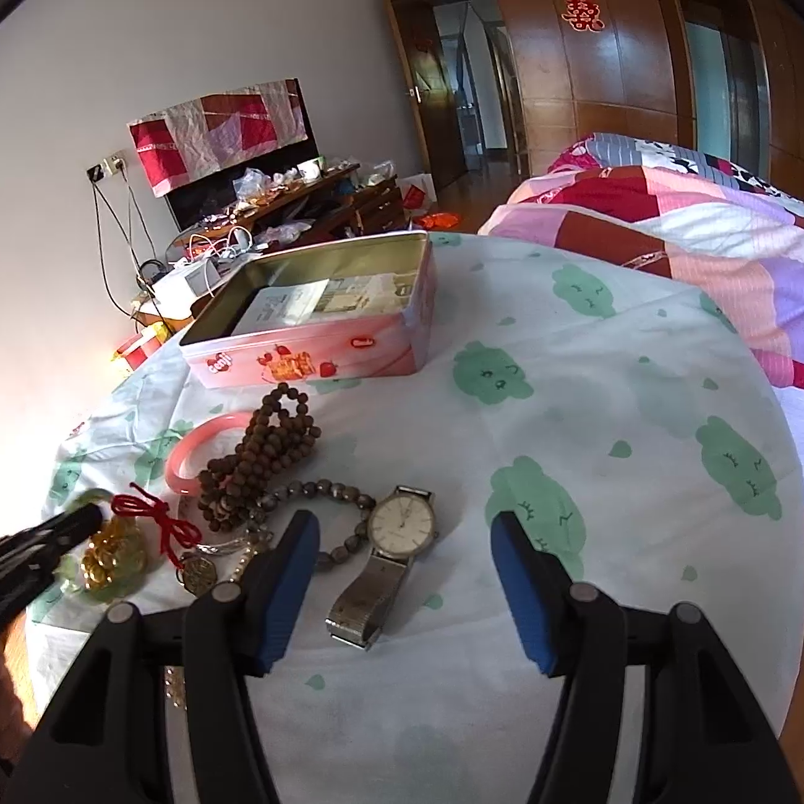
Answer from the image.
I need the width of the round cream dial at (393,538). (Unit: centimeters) 3.2 centimetres
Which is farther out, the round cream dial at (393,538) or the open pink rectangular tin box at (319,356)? the open pink rectangular tin box
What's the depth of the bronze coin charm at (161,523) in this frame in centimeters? 17.4 centimetres
